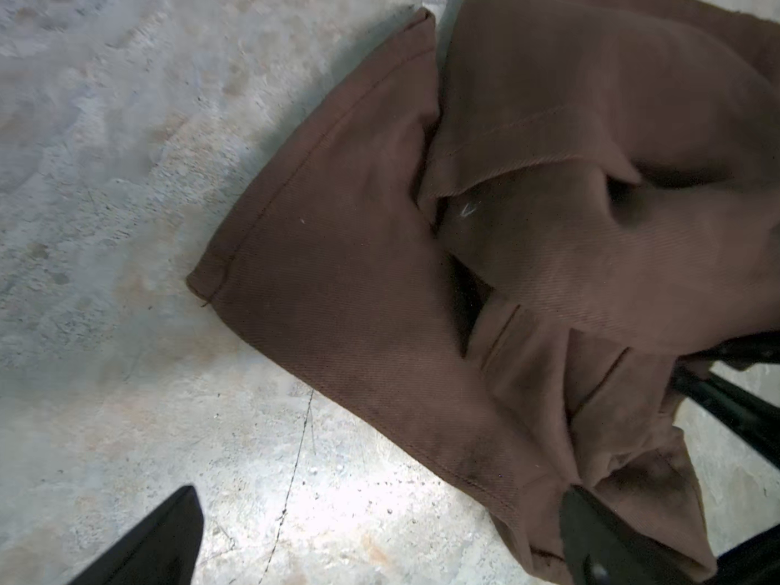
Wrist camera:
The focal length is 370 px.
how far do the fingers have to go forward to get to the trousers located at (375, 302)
Around 115 millimeters forward.
